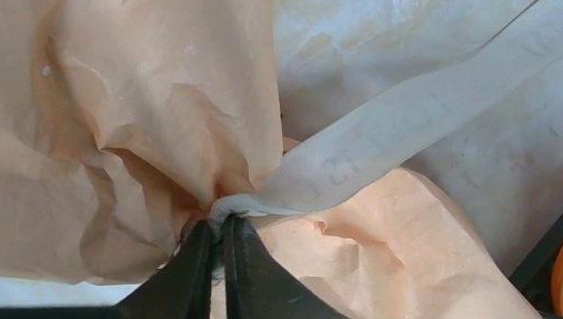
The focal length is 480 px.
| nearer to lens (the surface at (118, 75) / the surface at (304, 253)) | the surface at (118, 75) |
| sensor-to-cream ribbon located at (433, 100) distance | 19.8 centimeters |
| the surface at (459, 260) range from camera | 18.5 centimeters |
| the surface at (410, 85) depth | 19.4 centimeters |
